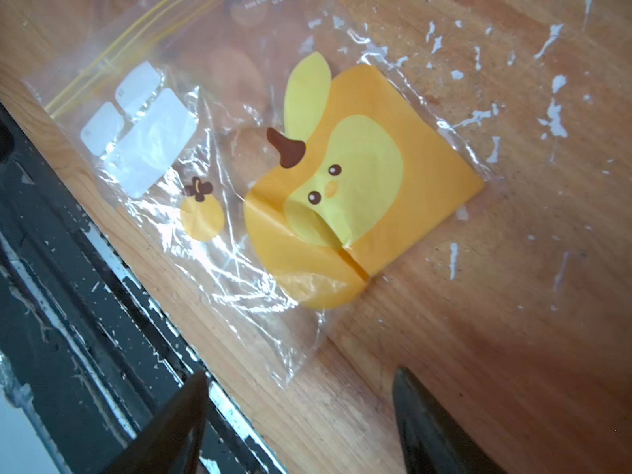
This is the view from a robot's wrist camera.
Relative to the camera, the point at (518, 121) sits at a depth of 15.4cm.
The 3D distance between the point at (436, 298) and the point at (203, 304) comes to 14.2cm.
Judging by eye, the point at (532, 219) is 15.0cm from the camera.
From where the picture was taken, the point at (552, 430) is about 14.2cm away.
From where the picture was taken, the point at (293, 370) is about 16.0cm away.
Between the point at (203, 304) and the point at (473, 404), the one that comes first in depth is the point at (473, 404).
The estimated depth of the point at (436, 298) from the camera is 15.3cm.
